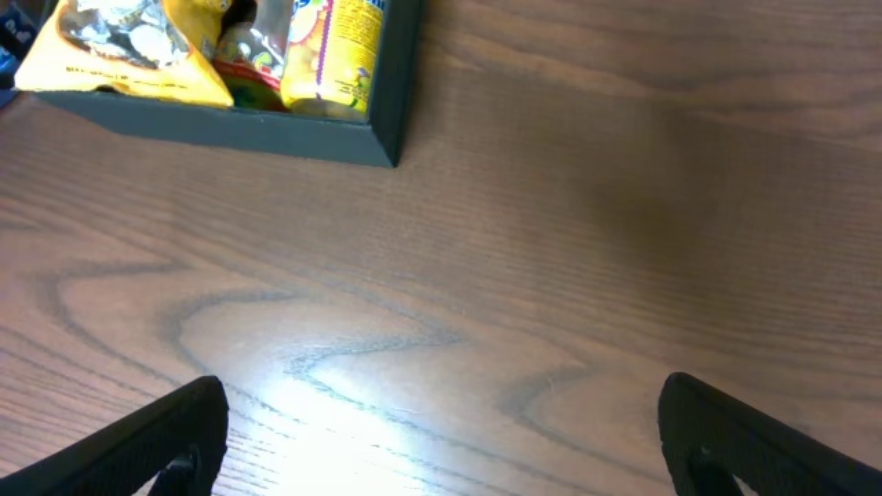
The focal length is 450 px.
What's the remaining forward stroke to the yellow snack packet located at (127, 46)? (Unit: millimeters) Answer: 191mm
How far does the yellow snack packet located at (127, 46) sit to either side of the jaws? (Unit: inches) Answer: left: 6.7in
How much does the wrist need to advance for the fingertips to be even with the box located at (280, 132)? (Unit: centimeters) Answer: 19.0cm
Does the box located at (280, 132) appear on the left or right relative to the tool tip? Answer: left
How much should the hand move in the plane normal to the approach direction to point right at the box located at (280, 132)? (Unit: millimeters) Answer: left: 92mm, then up: 23mm
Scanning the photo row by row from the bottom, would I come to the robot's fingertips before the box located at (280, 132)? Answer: yes
